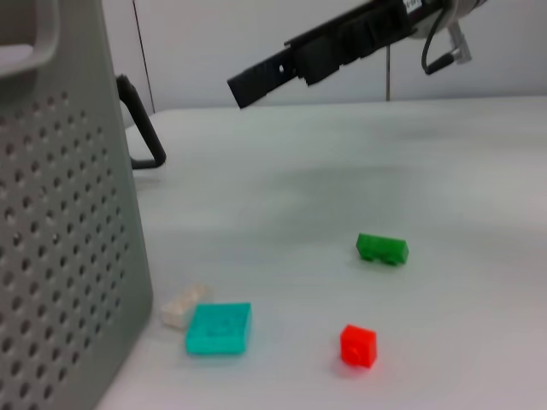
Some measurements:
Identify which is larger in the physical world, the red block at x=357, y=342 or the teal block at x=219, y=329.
the teal block
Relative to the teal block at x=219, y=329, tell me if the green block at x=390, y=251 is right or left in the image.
right
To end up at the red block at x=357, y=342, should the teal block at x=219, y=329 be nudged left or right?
right
